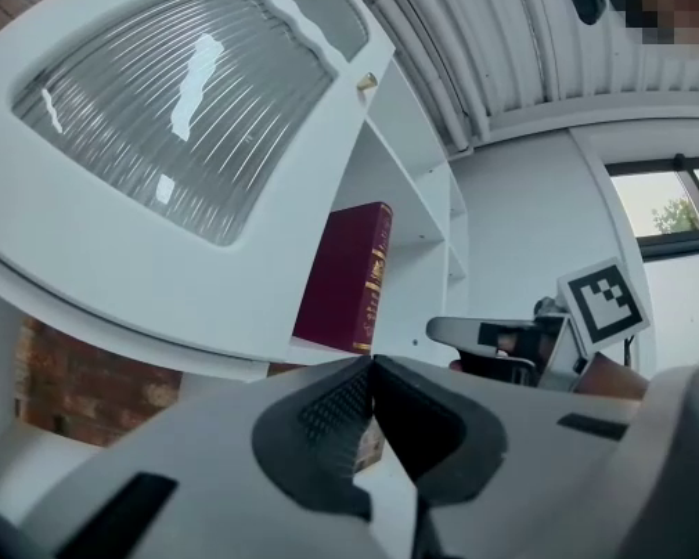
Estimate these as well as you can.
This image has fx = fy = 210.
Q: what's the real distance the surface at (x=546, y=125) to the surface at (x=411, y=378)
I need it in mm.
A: 1751
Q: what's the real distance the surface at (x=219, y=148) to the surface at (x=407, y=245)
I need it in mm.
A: 525
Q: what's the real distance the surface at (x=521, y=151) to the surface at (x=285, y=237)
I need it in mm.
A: 1648
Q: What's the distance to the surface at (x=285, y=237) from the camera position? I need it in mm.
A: 149
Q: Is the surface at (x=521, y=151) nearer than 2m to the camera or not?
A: Yes.
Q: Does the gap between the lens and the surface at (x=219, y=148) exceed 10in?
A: No.
